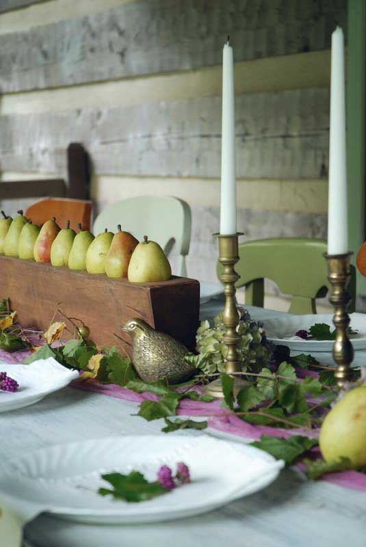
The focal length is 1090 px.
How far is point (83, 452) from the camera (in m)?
1.164
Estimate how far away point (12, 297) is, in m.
1.813
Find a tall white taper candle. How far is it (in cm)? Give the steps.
Position in the image: (338, 154)
Opposite edges: (338, 27), (338, 252)
Span in pixels = 252 - 27 = 225 px
Actual span ≈ 24.2 cm
Distance = focal length × actual span / span in pixels = 1090 × 24.2 / 225 = 117.2 cm
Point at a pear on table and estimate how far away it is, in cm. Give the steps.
Position in the image: (120, 254)
Opposite edges: (113, 277), (126, 232)
Span in pixels = √((126 - 113)² + (277 - 232)²) = 47 px
Actual span ≈ 6.7 cm
Distance = focal length × actual span / span in pixels = 1090 × 6.7 / 47 = 155.4 cm
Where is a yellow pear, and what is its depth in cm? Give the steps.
Position in the image: (148, 263)
Opposite edges: (146, 236), (148, 282)
Span in pixels = √((148 - 146)² + (282 - 236)²) = 46 px
Actual span ≈ 6.4 cm
Distance = focal length × actual span / span in pixels = 1090 × 6.4 / 46 = 151.7 cm
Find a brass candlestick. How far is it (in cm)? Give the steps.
Position in the image: (229, 310)
Opposite edges: (222, 396), (230, 235)
Span in pixels = √((230 - 222)² + (396 - 235)²) = 161 px
Actual span ≈ 19.6 cm
Distance = focal length × actual span / span in pixels = 1090 × 19.6 / 161 = 132.7 cm
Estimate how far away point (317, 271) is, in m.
2.122
